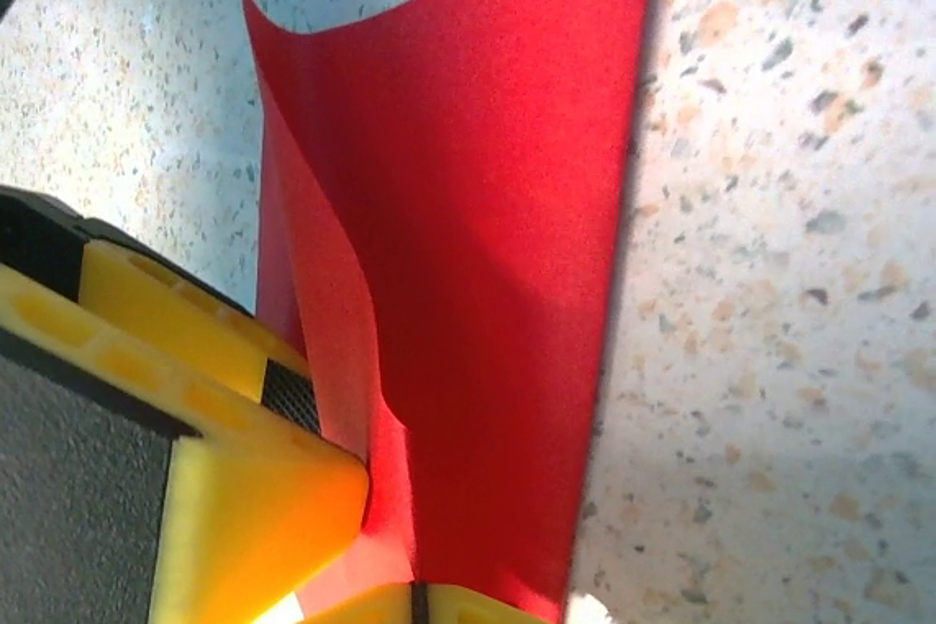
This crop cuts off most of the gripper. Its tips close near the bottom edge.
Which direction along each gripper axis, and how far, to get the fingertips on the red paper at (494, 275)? Right by 0.011 metres, then up by 0.042 metres, then forward by 0.031 metres.
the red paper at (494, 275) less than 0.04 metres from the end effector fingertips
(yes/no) No.
